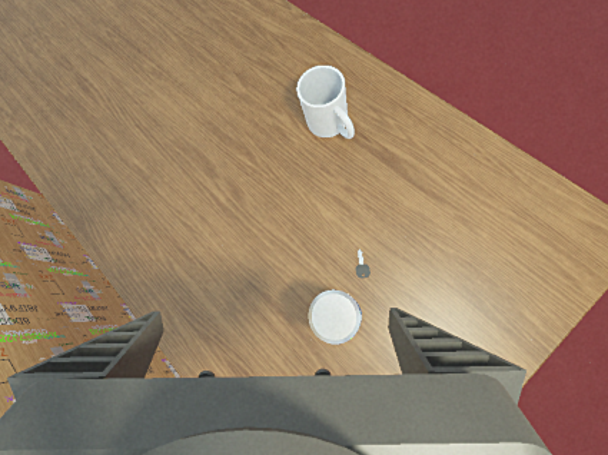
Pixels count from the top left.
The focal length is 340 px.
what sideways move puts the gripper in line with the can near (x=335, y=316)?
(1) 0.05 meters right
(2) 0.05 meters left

(1)

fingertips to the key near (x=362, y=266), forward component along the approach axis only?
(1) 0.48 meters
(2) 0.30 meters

(2)

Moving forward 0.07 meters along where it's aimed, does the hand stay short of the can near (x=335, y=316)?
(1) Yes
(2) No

(1)

